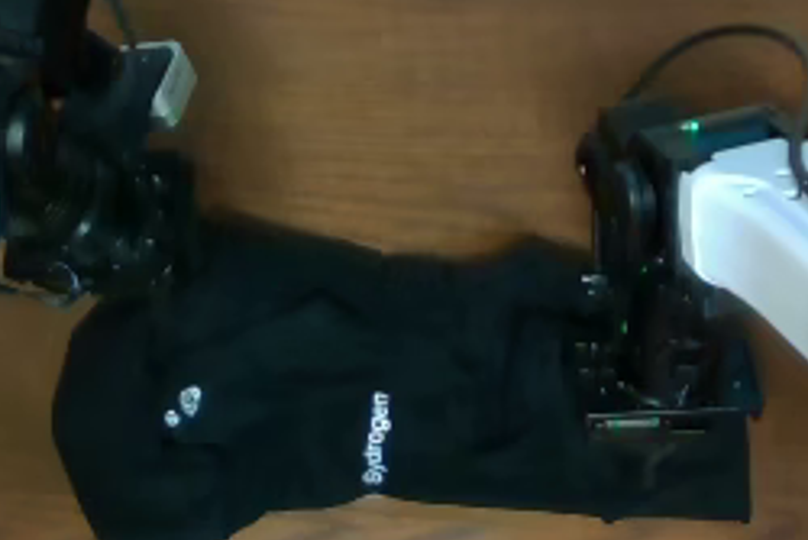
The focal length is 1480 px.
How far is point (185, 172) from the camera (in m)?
0.71
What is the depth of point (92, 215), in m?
0.69
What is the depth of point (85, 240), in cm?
69.6
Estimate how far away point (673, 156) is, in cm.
68.2
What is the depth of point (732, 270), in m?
0.66
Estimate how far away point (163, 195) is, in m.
0.71
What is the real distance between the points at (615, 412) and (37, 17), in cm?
39.1
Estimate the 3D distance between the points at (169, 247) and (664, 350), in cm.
27.6
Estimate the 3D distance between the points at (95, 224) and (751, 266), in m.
0.30
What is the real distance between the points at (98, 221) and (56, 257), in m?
0.03
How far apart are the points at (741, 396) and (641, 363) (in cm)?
6.6
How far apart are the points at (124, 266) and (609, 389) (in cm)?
29.3
